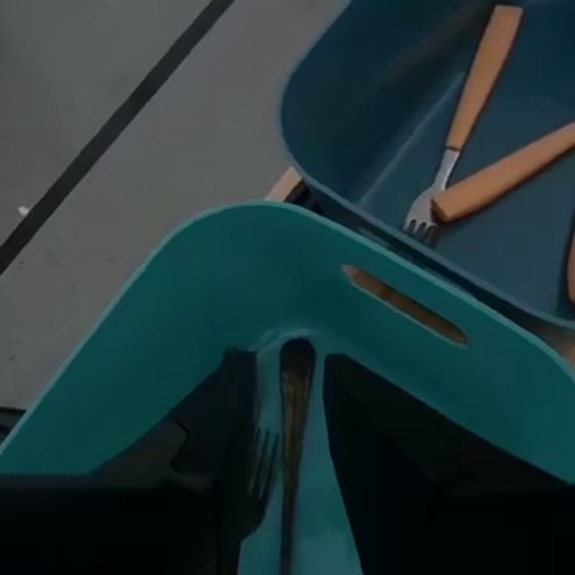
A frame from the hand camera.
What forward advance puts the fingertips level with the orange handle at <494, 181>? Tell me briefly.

Around 21.1 centimetres forward.

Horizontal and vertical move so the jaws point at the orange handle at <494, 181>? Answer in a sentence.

The move is 13.2 centimetres right and 1.4 centimetres up.

